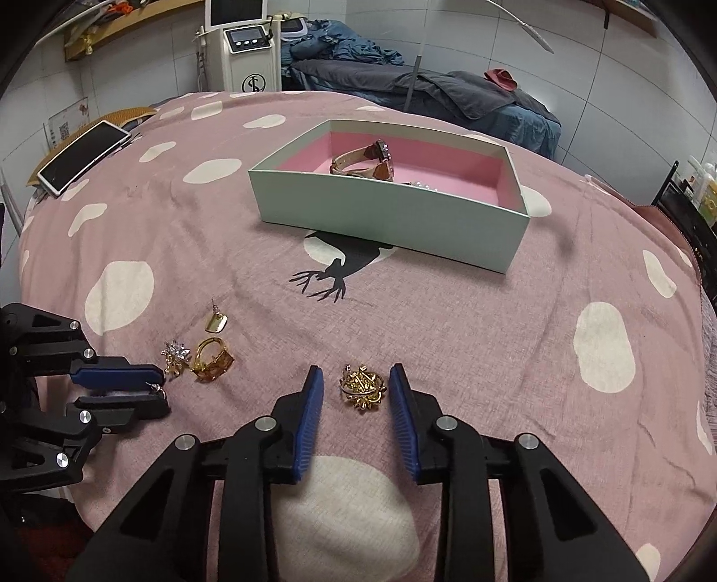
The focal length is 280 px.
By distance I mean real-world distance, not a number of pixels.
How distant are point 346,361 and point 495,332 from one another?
8.4 centimetres

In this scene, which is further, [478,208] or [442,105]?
[442,105]

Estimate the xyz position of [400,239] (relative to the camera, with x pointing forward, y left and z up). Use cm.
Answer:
(18.3, -2.9, 4.3)

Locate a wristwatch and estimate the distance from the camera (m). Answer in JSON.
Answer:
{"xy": [365, 161], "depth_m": 0.274}

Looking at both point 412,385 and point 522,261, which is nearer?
point 412,385

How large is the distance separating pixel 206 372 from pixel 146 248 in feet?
0.457

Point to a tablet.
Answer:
(80,156)

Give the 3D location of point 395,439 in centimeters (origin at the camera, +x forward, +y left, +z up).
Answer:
(10.6, -1.6, -5.9)

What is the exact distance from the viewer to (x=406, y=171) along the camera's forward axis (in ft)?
0.871

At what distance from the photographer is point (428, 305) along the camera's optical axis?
0.509 ft

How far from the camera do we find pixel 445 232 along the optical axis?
165 millimetres

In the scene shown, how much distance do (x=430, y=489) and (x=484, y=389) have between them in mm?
55

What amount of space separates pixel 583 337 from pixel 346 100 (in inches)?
21.81

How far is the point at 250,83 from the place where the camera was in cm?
100.1

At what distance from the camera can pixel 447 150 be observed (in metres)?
0.248

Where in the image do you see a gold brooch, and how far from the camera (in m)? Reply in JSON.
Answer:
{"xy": [362, 386], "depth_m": 0.121}

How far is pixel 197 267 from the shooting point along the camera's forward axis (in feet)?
0.562

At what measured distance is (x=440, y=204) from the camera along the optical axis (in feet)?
0.498

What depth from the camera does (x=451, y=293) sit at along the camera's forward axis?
0.161m

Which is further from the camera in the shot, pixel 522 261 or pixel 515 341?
pixel 522 261
